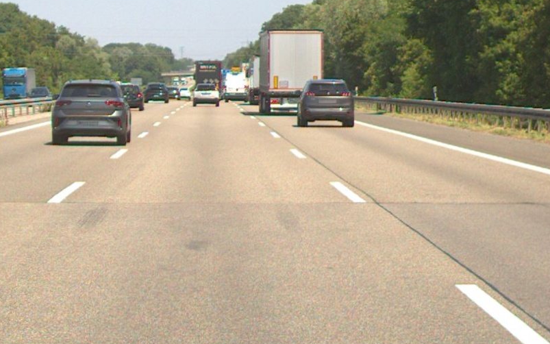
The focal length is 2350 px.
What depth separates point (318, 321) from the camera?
46.9 ft

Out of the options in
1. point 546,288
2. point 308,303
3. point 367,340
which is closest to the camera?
point 367,340

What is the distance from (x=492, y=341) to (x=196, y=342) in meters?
1.65

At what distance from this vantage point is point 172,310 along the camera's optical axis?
14.9 metres

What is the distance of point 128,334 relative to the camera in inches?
532

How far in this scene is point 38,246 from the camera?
20.1 meters

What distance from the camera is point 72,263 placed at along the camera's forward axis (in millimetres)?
18437

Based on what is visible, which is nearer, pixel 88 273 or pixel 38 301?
pixel 38 301

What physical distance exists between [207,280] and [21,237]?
4.47m

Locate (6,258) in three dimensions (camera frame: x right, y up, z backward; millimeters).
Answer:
(-2183, -696, -19051)

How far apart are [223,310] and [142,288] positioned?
151 cm

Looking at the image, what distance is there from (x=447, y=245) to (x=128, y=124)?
33.2 metres

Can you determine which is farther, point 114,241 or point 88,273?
point 114,241

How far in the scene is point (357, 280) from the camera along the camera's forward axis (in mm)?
17042

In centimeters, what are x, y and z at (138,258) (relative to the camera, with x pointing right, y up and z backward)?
(-111, -70, -1907)

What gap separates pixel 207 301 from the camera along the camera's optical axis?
15.6 metres

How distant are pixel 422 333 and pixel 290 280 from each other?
11.4 ft

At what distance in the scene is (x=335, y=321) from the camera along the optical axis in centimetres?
1427

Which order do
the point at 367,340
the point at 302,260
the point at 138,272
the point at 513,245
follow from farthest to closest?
the point at 513,245 → the point at 302,260 → the point at 138,272 → the point at 367,340

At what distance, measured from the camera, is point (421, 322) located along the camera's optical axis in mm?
14384

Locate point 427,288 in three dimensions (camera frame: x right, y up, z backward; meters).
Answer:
(1.06, -0.80, -16.40)

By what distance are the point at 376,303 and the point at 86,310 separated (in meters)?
1.92

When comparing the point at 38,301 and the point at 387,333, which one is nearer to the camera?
the point at 387,333
